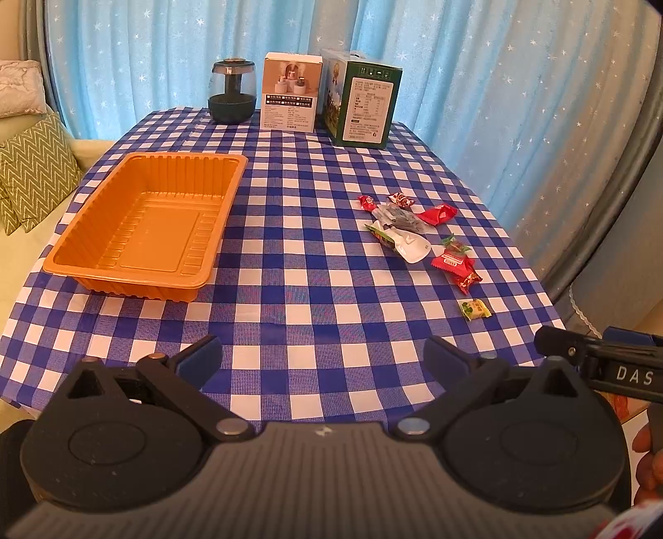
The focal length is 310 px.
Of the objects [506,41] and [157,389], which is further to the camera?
[506,41]

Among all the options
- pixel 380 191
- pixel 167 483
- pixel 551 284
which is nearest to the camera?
pixel 167 483

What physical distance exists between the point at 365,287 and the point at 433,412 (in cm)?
32.2

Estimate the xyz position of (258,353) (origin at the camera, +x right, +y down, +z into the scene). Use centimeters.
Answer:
(-6.5, 9.2, 29.9)

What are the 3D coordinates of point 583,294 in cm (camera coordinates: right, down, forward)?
(110.0, 13.9, 95.4)

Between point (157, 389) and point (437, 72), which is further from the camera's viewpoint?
point (437, 72)

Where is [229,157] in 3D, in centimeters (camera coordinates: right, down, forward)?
(-14.6, -16.3, 45.0)

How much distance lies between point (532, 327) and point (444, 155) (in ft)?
2.631

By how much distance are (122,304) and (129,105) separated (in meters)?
1.121

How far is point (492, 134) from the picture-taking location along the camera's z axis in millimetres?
882

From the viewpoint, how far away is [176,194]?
46.5 cm

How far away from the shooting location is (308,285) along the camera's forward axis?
37.4 centimetres

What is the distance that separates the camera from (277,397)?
0.268m

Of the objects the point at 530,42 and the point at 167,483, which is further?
the point at 530,42

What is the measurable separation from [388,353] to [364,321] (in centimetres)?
4.8

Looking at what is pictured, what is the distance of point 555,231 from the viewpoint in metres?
1.056

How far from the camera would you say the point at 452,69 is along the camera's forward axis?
800 millimetres

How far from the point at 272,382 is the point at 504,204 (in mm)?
1180

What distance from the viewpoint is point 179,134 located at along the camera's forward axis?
63.8 cm

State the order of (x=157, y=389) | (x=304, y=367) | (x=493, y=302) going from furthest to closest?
(x=493, y=302), (x=304, y=367), (x=157, y=389)

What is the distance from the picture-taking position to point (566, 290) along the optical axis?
1.081 meters

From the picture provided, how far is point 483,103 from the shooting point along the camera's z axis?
0.828 meters

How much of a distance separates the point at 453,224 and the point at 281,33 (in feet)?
2.722
